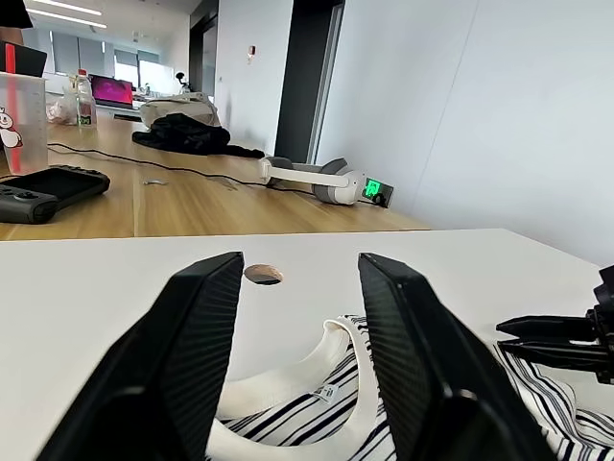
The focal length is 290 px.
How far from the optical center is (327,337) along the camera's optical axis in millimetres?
252

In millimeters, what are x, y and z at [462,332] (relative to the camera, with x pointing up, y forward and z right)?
(-18, 60, 32)

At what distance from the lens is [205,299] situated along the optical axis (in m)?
0.07

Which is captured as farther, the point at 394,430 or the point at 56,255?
the point at 56,255

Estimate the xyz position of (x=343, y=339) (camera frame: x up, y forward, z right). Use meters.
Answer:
(-0.081, 0.251, 0.030)

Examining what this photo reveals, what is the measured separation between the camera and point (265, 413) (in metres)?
0.18

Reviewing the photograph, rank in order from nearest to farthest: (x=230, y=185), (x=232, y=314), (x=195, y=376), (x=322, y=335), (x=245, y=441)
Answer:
(x=195, y=376) < (x=232, y=314) < (x=245, y=441) < (x=322, y=335) < (x=230, y=185)

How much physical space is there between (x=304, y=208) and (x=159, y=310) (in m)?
0.63

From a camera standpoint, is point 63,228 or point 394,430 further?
point 63,228

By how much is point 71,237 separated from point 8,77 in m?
0.34

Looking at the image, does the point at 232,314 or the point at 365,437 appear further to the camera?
the point at 365,437

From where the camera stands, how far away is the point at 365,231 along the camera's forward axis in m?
0.62

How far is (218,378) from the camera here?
78 mm

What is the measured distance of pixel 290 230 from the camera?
1.762ft

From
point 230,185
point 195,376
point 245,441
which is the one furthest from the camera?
point 230,185

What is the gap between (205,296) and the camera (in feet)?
0.23

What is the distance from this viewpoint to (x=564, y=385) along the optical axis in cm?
24.0

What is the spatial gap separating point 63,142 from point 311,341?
0.97 metres

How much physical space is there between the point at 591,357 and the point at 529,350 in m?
0.04

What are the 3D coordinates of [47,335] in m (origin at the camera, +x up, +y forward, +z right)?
(-0.068, 0.218, -0.198)

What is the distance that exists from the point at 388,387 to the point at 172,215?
493 millimetres

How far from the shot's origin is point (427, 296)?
0.221 feet

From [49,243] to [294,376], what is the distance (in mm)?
329
